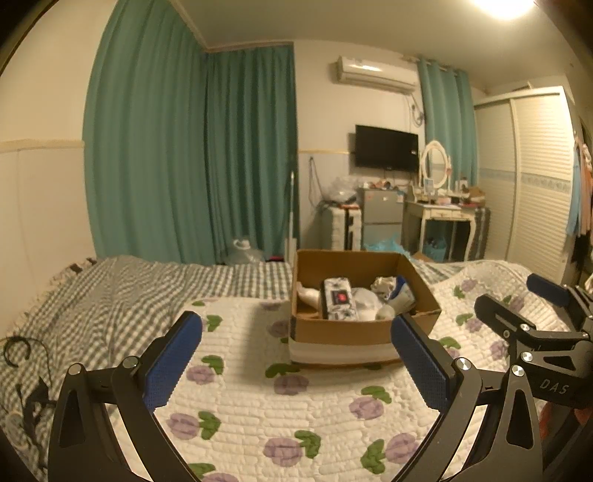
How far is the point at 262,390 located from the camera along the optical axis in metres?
0.268

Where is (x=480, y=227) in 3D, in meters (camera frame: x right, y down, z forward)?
(1.944, -0.232, 1.804)

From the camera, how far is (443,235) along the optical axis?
2.140 metres

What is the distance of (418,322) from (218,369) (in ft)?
0.962

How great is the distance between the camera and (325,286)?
350 millimetres

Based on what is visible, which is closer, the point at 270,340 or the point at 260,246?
the point at 270,340

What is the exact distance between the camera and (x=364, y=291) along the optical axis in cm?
36.3

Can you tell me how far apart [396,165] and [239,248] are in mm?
1661

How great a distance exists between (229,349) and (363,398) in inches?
8.55

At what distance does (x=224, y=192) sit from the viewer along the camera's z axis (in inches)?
82.60

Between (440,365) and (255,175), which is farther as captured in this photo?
(255,175)

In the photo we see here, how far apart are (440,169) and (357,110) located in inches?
42.27

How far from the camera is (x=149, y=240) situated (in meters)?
1.117

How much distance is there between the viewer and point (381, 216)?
1.818 m

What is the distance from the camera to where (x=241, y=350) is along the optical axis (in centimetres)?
33.3

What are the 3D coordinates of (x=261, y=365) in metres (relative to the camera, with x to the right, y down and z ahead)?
(-0.051, 0.174, 0.310)

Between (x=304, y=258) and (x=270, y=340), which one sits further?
(x=304, y=258)

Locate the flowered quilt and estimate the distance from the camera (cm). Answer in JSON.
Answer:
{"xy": [259, 408], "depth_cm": 24.0}
